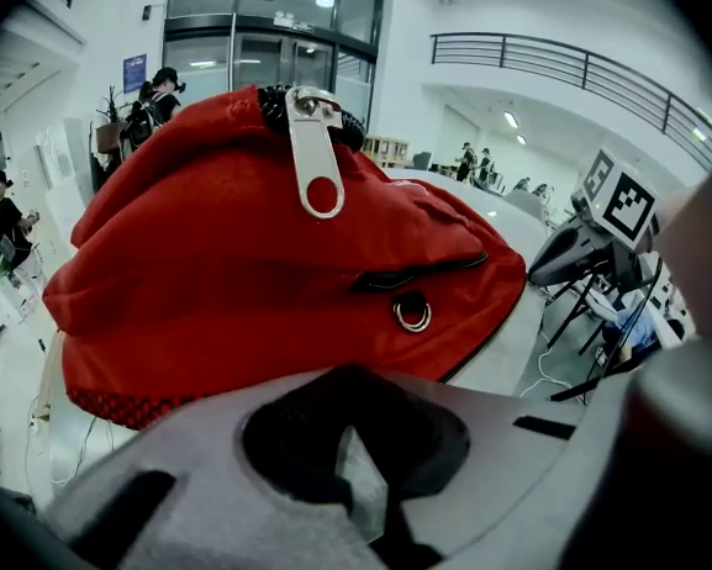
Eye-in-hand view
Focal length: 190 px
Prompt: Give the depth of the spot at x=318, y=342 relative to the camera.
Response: The spot at x=318, y=342 lies at roughly 8.6 cm from the camera.

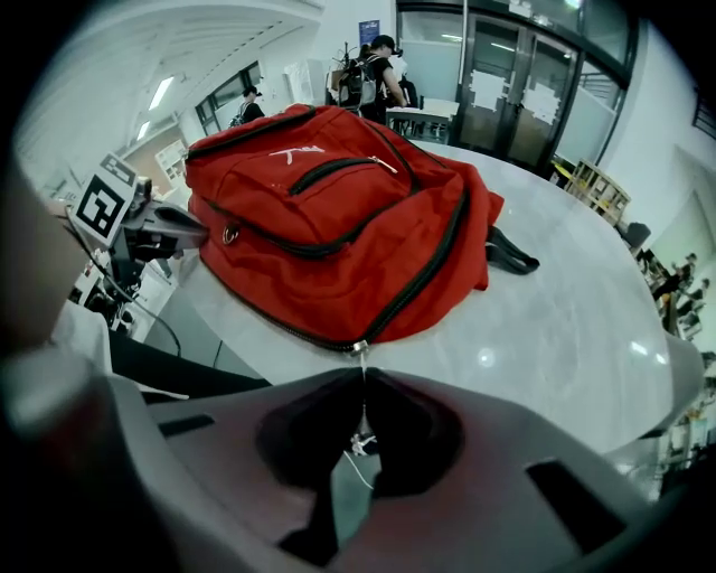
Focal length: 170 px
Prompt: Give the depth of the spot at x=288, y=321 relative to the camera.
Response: The spot at x=288, y=321 lies at roughly 12.8 cm from the camera.

